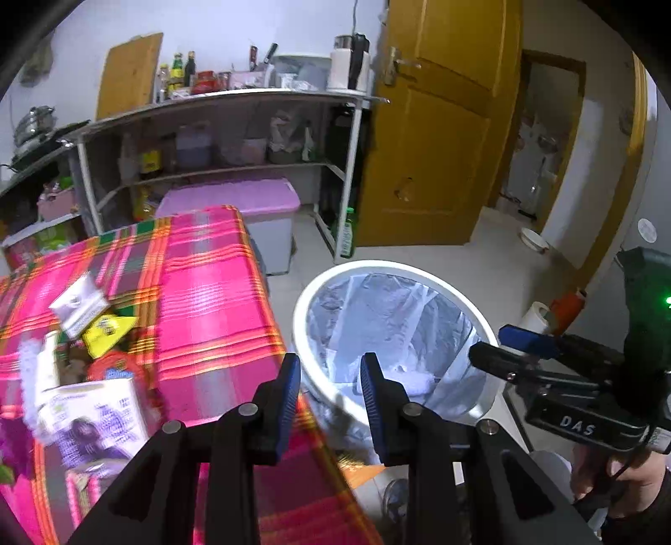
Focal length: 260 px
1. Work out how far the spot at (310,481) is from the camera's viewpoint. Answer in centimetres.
12.6
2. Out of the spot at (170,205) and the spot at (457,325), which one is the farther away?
spot at (170,205)
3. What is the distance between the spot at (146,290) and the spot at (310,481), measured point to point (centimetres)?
24.1
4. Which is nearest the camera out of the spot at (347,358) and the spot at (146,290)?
spot at (146,290)
